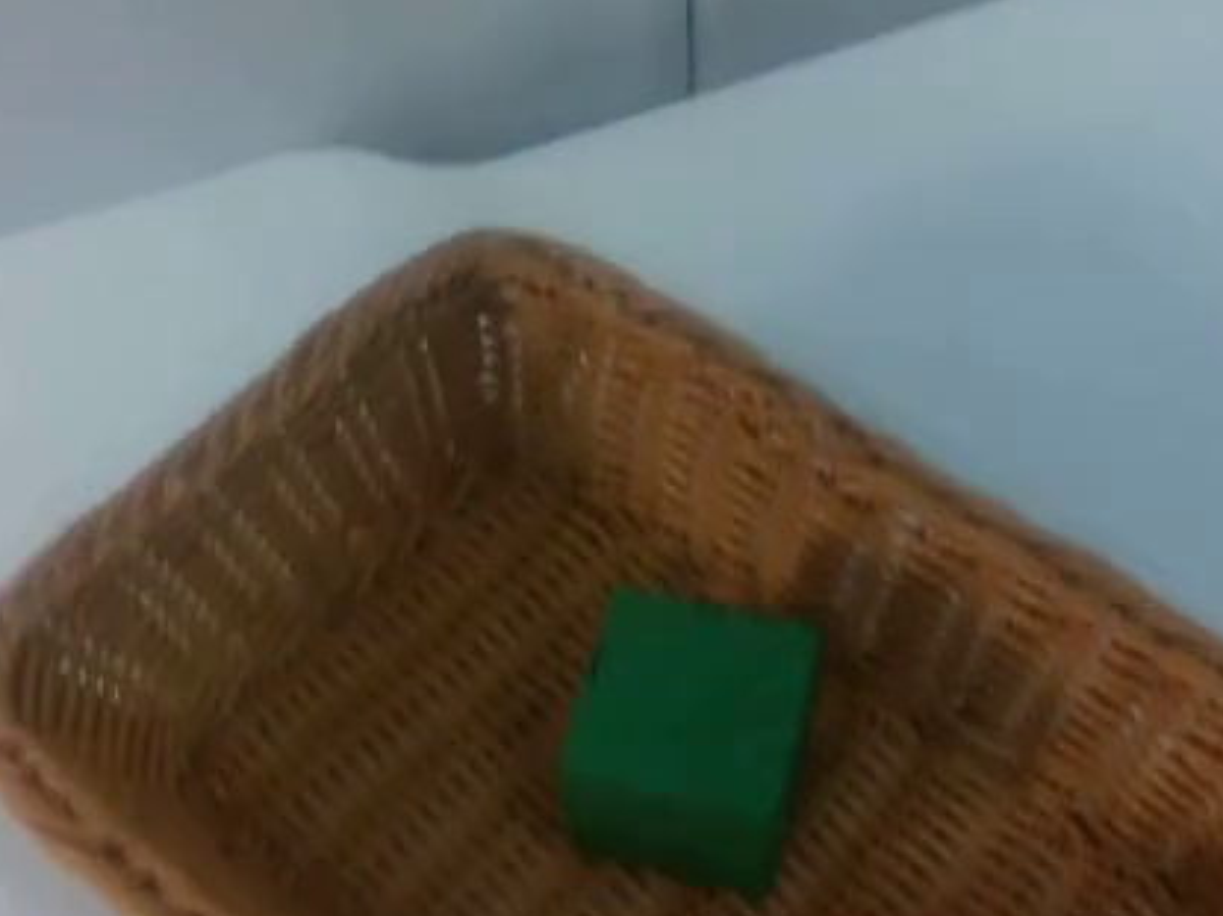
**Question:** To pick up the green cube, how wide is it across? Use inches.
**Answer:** approximately 2.0 inches

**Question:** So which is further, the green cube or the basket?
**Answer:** the basket

